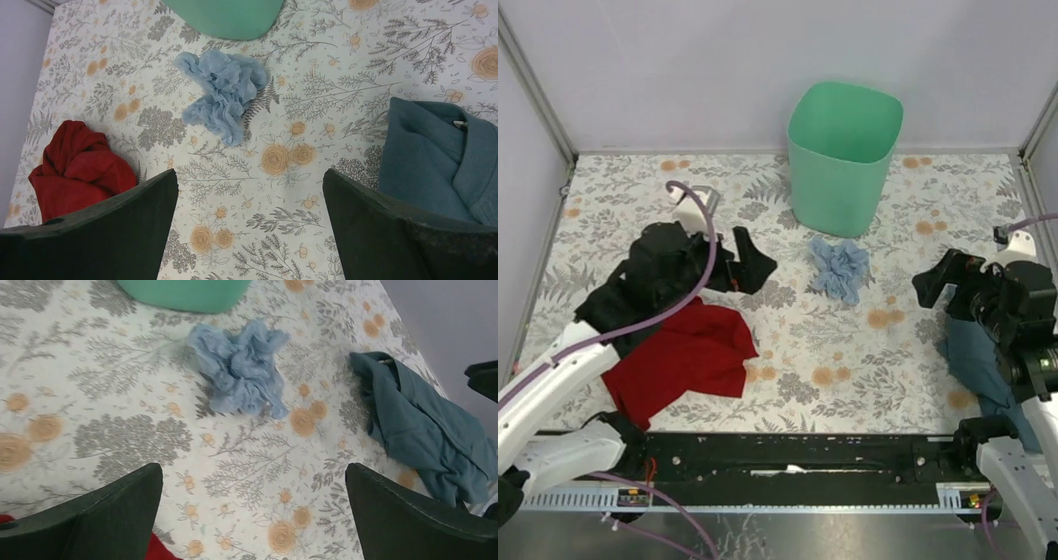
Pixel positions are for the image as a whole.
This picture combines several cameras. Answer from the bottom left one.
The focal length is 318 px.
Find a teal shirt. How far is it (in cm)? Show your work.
Pixel: (425, 423)
Edge pixels: (349, 358), (488, 491)
Apparent size = √((488 − 349)² + (491 − 358)²) = 192 px
Real size ≈ 34.9 cm
Depth = focal length × real size / apparent size = 318 × 34.9 / 192 = 57.8 cm
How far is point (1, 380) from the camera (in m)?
0.332
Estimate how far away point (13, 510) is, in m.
0.305
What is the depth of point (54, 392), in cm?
35.0
